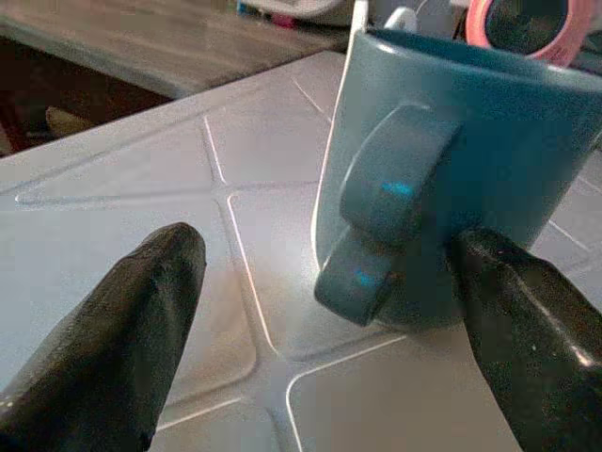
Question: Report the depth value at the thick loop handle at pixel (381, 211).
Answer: About 8.1 centimetres

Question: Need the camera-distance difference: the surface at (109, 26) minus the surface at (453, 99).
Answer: About 37.8 centimetres

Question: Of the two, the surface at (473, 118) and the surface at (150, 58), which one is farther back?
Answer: The surface at (150, 58)

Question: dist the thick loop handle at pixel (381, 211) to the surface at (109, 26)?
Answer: About 51.2 centimetres

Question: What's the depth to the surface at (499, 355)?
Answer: About 7.6 centimetres

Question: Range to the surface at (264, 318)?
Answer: About 12.3 centimetres

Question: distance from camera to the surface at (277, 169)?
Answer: About 20.9 centimetres

